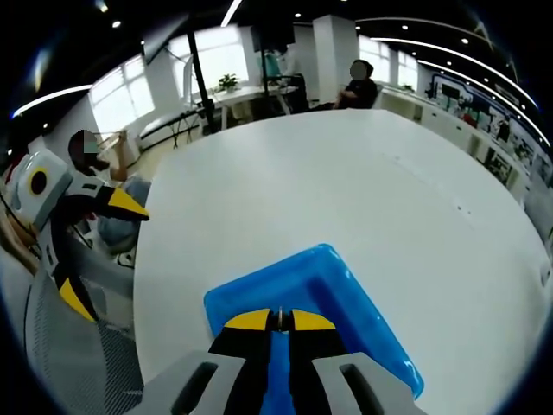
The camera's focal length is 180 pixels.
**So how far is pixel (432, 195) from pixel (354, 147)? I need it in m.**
approximately 0.226 metres

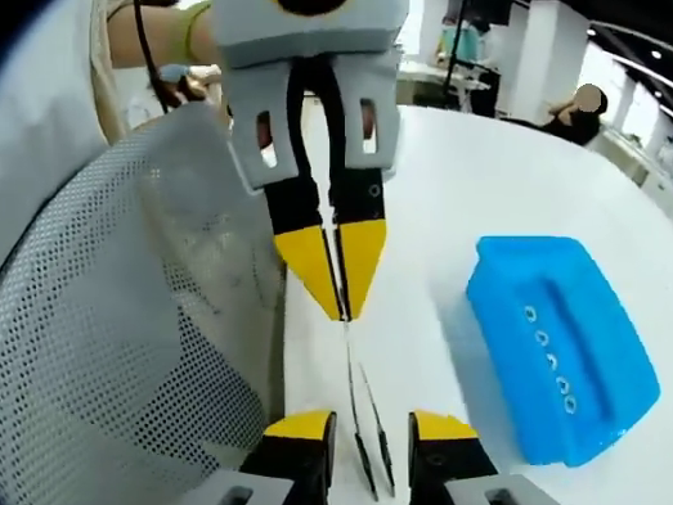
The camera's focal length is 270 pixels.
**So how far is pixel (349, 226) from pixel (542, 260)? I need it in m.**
approximately 0.187 metres

